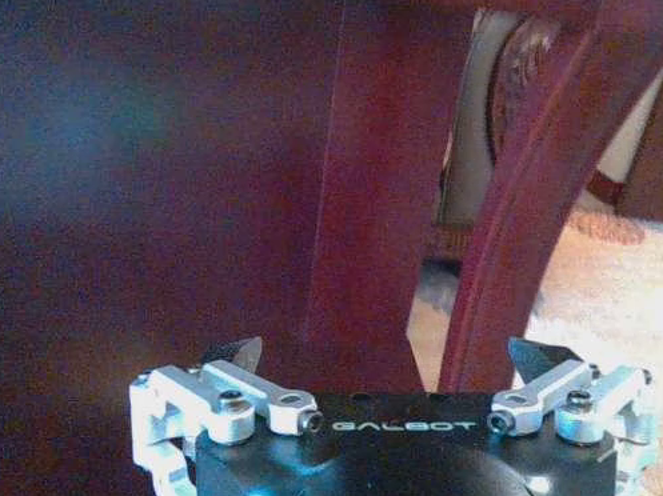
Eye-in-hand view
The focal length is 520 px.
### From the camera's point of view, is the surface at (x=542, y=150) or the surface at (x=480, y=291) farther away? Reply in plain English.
When the surface at (x=480, y=291) and the surface at (x=542, y=150) are compared by camera distance, the farther is the surface at (x=480, y=291).

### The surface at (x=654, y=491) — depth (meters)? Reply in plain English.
The surface at (x=654, y=491) lies at roughly 0.801m from the camera.

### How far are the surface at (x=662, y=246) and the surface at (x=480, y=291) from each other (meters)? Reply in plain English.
The vector from the surface at (x=662, y=246) to the surface at (x=480, y=291) has a length of 1.497m.

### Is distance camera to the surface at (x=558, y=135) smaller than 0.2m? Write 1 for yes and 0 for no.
0

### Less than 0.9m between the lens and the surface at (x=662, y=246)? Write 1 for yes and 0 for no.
0

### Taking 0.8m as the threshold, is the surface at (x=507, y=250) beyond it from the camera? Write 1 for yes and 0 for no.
0

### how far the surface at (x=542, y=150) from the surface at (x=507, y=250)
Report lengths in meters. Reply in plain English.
Straight-line distance, the surface at (x=542, y=150) to the surface at (x=507, y=250): 0.089m.

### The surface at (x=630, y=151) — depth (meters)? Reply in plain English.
Relative to the camera, the surface at (x=630, y=151) sits at a depth of 1.728m.

